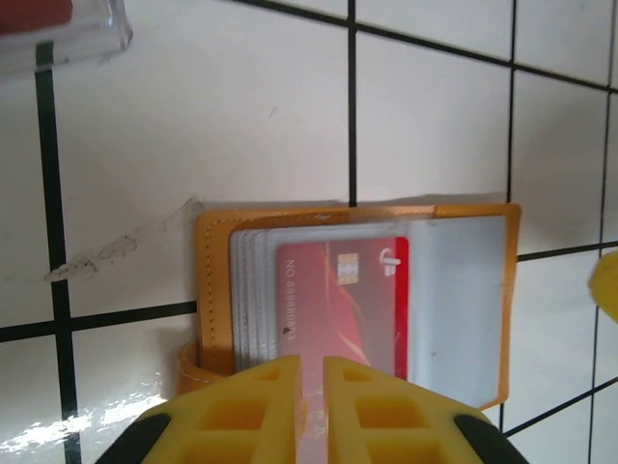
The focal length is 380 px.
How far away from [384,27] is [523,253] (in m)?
0.14

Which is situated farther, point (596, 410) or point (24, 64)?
point (596, 410)

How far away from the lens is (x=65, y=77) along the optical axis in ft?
0.33

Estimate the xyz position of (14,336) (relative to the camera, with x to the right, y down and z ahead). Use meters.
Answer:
(-0.078, 0.027, 0.101)

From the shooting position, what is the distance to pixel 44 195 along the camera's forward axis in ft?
0.33

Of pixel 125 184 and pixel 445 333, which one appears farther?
pixel 445 333

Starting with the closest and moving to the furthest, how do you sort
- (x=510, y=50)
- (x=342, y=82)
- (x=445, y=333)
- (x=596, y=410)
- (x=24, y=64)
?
(x=24, y=64)
(x=342, y=82)
(x=445, y=333)
(x=510, y=50)
(x=596, y=410)

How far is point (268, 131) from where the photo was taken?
0.13 meters

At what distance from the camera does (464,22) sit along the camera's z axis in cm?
17.3

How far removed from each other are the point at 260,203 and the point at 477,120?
118mm

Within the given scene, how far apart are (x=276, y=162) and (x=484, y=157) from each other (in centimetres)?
11.1

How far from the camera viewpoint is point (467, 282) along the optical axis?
0.17 meters

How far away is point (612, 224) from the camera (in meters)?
0.25

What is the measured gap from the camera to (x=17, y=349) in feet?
0.33

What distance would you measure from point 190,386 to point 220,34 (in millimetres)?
110

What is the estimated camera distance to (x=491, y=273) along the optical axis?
0.597 feet

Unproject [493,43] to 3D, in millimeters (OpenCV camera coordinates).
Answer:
(91, -93, 183)

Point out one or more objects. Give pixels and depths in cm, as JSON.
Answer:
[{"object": "red credit card", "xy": [343, 300], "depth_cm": 13.6}]
